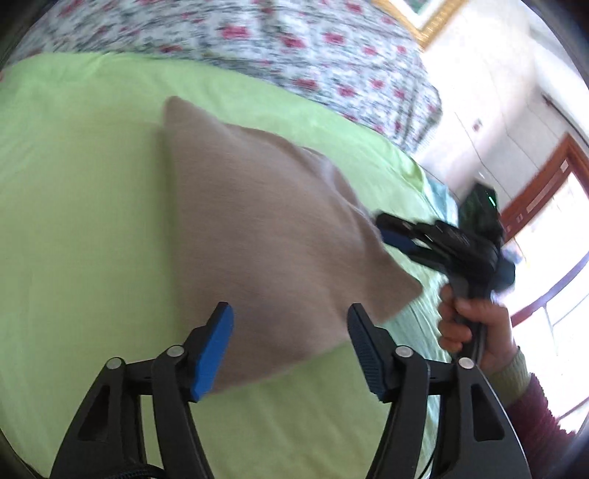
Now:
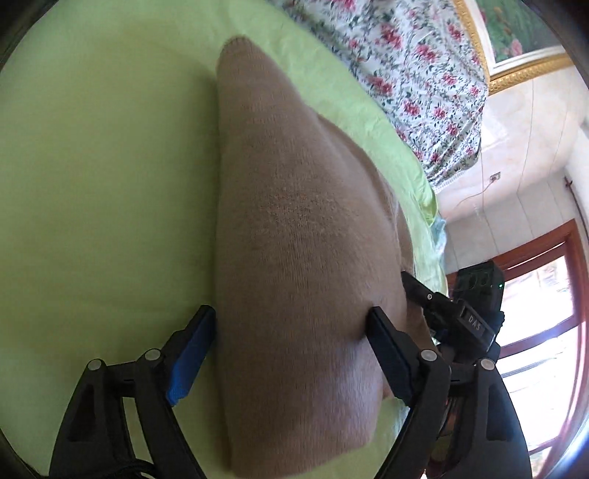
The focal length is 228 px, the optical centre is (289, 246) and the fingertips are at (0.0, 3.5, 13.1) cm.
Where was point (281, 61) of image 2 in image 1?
[213, 101]
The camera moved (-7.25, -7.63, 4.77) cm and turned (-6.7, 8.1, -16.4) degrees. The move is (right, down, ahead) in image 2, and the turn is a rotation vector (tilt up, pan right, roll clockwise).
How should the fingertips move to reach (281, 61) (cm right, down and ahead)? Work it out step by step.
Same point in image 1: (213, 101)
Lens distortion: too large to triangulate
Depth ≈ 20.3 cm
Right of the camera ≈ -1.0 cm
Down from the camera ≈ -21.9 cm
Offset = (right, down, depth) − fingertips = (-1.0, -21.9, 20.3) − (0.0, 3.5, 13.1) = (-1.0, -25.4, 7.2) cm
Is that point where the fingertips would close? no
